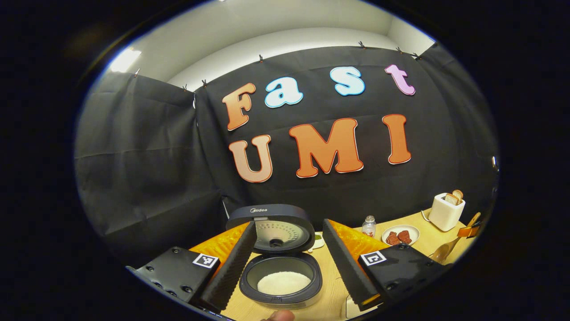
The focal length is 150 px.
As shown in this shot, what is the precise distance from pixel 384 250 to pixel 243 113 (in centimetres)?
96.4

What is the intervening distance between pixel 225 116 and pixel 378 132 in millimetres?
973

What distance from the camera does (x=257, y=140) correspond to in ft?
2.728

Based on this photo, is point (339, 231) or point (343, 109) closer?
point (339, 231)

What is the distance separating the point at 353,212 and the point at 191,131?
1.242 meters

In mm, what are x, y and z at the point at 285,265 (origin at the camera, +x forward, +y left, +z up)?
(373, 0, -411)

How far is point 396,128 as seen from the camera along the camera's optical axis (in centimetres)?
55.7

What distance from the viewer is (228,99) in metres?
0.890

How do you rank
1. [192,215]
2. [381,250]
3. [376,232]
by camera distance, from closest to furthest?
1. [381,250]
2. [376,232]
3. [192,215]

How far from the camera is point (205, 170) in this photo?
919 mm

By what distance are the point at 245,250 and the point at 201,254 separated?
43 millimetres

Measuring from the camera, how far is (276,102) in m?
0.781

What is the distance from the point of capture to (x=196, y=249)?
74 millimetres

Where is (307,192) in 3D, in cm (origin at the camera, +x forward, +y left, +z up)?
(76.7, -12.1, -19.5)

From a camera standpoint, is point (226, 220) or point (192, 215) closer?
point (192, 215)

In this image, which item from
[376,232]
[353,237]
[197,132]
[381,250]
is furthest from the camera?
[197,132]

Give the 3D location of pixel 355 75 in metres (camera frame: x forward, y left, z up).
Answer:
(0.603, -0.404, 0.568)

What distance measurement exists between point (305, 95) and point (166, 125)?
2.953 ft

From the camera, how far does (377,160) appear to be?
61.4cm

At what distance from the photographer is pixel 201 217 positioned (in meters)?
0.741

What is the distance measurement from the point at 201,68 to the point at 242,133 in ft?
3.555

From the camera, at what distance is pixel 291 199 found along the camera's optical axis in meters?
0.804

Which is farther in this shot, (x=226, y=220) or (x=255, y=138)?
(x=226, y=220)
